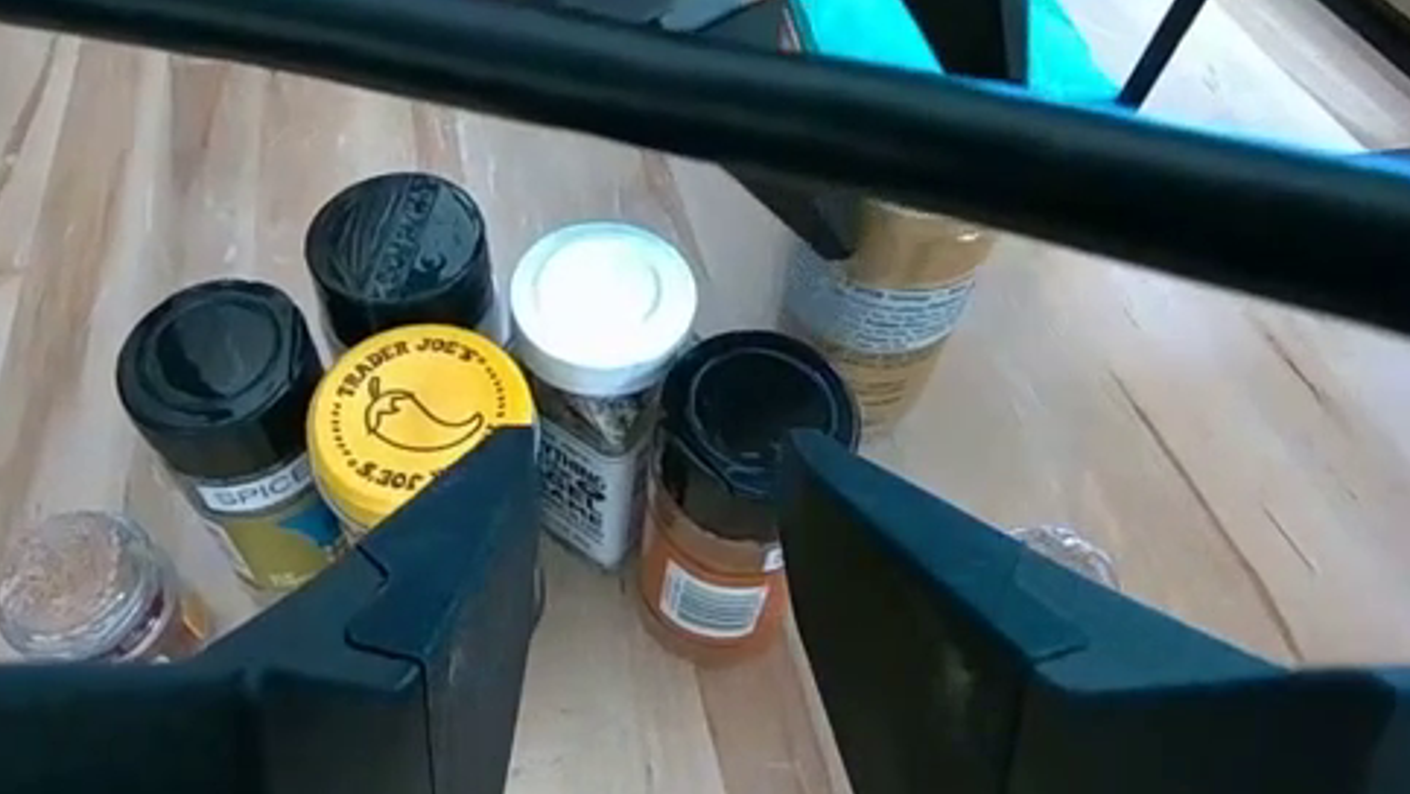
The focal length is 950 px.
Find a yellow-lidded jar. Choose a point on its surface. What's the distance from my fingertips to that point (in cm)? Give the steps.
Where the fingertips would meet: pixel (664, 466), depth ~ 10.9 cm
Yellow-lidded jar: pixel (415, 392), depth ~ 20.5 cm
Forward = object depth - fingertip depth = 20.5 - 10.9 = 9.6 cm
Right of the fingertips ~ -4.4 cm
Down from the fingertips ~ 0.0 cm
Distance = sqrt(forward**2 + right**2 + down**2) = sqrt(9.6**2 + (-4.4)**2 + 0.0**2) = 10.6 cm
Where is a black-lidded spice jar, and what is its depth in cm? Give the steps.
Position in the image: (220, 360)
Opposite edges: (178, 480), (317, 383)
Apparent size = sqrt((317 - 178)**2 + (480 - 383)**2) = 169 px
Real size ~ 4.0 cm
Depth = focal length * real size / apparent size = 950 * 4.0 / 169 = 22.5 cm
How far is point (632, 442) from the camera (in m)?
0.232
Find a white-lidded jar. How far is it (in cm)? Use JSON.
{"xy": [602, 284], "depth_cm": 22.6}
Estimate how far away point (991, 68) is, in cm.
26.1
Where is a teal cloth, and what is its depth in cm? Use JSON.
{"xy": [856, 24], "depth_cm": 44.3}
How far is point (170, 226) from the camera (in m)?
0.385
